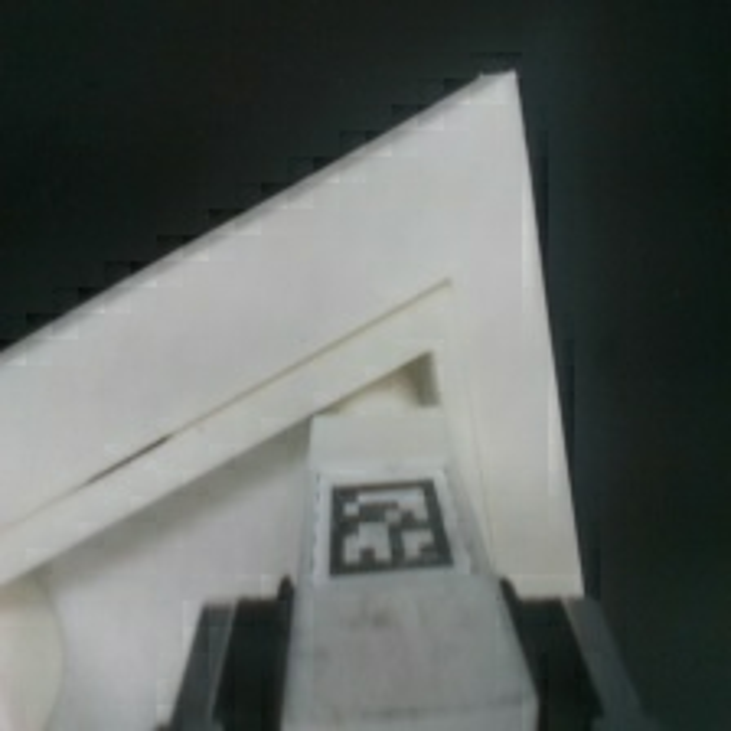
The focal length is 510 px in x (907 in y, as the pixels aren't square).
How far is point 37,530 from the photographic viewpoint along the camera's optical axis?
0.122 m

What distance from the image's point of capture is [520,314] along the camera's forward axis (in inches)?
4.59

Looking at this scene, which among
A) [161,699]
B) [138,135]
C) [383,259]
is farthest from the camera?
[161,699]

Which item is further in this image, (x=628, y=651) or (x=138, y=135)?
(x=628, y=651)

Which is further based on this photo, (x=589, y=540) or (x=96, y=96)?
(x=589, y=540)

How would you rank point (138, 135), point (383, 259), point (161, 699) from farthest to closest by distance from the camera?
point (161, 699) > point (138, 135) > point (383, 259)

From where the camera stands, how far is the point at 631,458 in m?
0.155

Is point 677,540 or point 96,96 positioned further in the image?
point 677,540

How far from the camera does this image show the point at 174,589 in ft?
0.503

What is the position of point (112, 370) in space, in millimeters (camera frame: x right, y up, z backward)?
(-58, -1, -117)

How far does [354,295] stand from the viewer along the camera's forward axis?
11.5cm

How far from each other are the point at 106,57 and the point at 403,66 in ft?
0.251

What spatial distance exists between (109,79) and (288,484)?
3.02 inches

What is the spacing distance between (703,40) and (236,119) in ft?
0.409

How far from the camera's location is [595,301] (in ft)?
0.484

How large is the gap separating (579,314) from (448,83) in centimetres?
5.3

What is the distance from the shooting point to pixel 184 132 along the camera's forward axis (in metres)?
0.136

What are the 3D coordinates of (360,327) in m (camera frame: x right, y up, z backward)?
(-0.002, 0.004, -0.117)

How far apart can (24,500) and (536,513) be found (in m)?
0.121

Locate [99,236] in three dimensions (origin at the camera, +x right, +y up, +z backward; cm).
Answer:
(-7.3, 1.9, -13.9)

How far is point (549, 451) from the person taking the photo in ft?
0.398

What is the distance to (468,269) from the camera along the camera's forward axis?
0.378ft

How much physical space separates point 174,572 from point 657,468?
14.5cm
